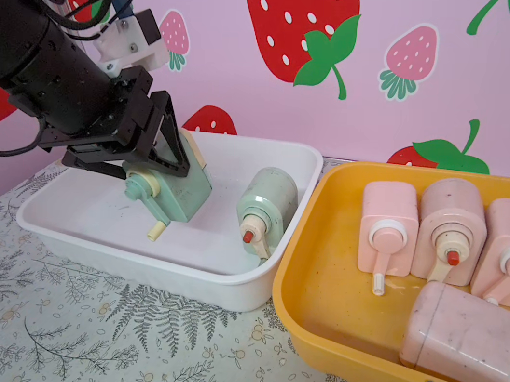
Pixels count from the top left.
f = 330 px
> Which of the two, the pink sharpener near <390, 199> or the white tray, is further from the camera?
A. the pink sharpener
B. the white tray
B
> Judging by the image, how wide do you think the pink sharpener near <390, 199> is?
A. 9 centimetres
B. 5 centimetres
B
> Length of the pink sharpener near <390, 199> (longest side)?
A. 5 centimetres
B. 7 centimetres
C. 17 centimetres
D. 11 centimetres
D
